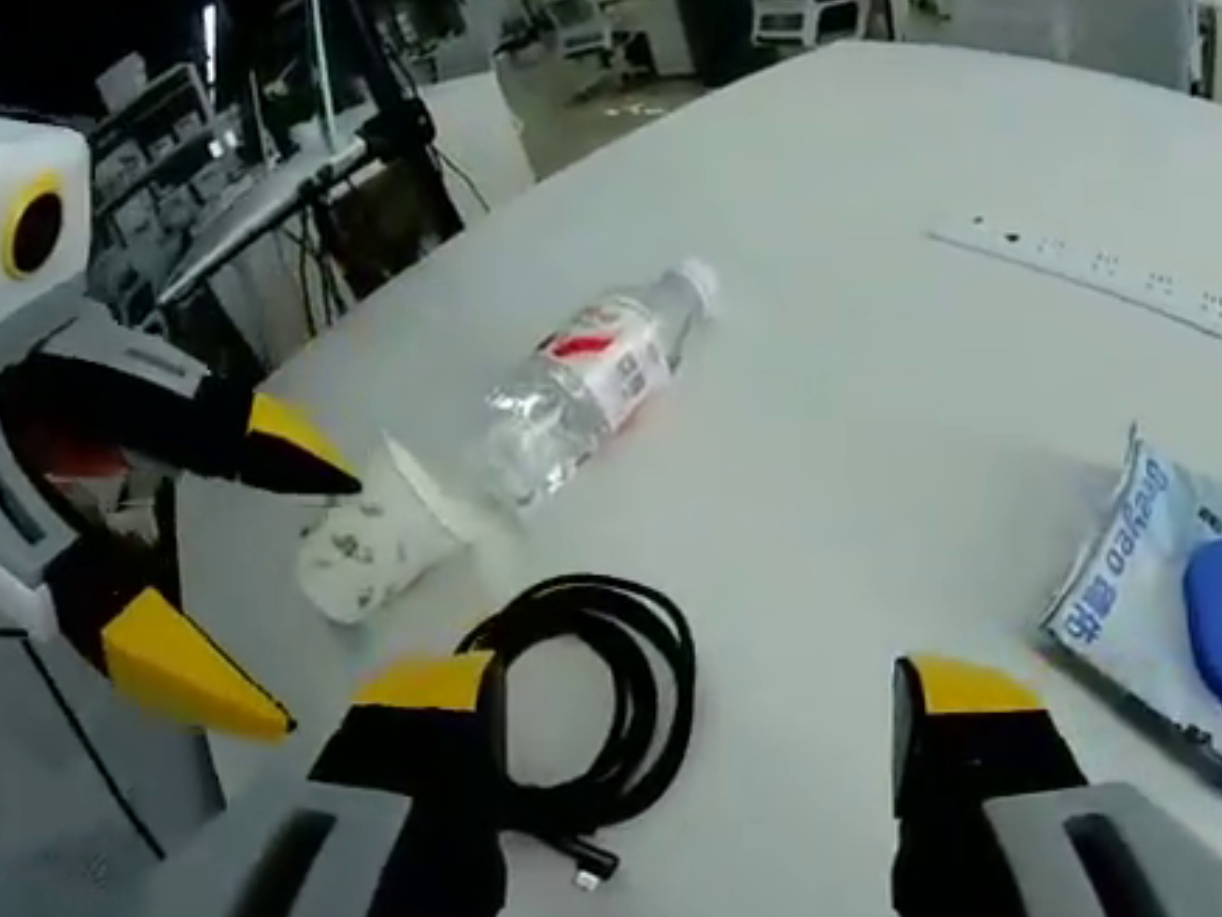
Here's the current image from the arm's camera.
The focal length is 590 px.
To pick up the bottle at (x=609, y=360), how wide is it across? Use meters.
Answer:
My estimate is 0.057 meters.
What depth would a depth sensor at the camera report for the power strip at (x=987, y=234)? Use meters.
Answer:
Its depth is about 0.371 meters.
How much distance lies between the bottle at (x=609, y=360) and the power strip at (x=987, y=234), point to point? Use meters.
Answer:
0.282 meters or so.
